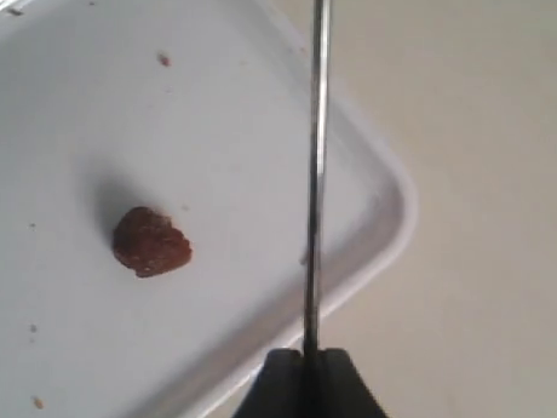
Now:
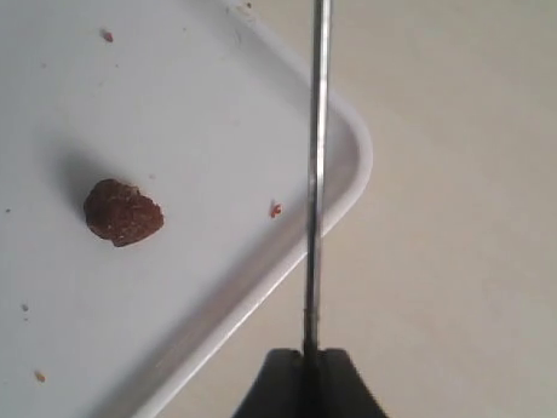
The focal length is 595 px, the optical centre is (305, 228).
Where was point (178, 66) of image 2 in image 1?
[230, 99]
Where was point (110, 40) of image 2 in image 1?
[167, 64]
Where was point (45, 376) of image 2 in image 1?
[43, 403]
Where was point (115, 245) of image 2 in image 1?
[138, 275]
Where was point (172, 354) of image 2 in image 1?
[179, 398]
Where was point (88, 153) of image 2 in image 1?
[126, 175]
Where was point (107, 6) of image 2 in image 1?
[167, 30]
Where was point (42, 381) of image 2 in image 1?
[40, 407]
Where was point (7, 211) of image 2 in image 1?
[34, 223]
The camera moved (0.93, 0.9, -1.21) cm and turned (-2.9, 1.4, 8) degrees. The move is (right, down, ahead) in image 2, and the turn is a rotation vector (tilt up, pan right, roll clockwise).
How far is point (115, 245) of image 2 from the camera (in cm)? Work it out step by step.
Match in image 1: (138, 275)
Lens distortion: small
With the camera's turn undone = (138, 275) rotated by (2.9, -1.4, -8) degrees = (129, 269)
Shift in y = 269 - 245 = 24 px
Pixels from centre = 269 - 228 = 41 px
Depth = (focal length × move down - pixels from centre × move ahead) / shift = (595 × 0.9 - 41 × (-1.21)) / 24 = (535.5 - (-49.61)) / 24 = 585.11 / 24 = 24.4 cm
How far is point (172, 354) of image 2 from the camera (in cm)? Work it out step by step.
Match in image 1: (179, 398)
Lens distortion: small
With the camera's turn undone = (179, 398) rotated by (2.9, -1.4, -8) degrees = (188, 383)
Shift in y = 383 - 354 = 29 px
Pixels from centre = 383 - 228 = 155 px
Depth = (focal length × move down - pixels from centre × move ahead) / shift = (595 × 0.9 - 155 × (-1.21)) / 29 = (535.5 - (-187.55)) / 29 = 723.05 / 29 = 24.9 cm
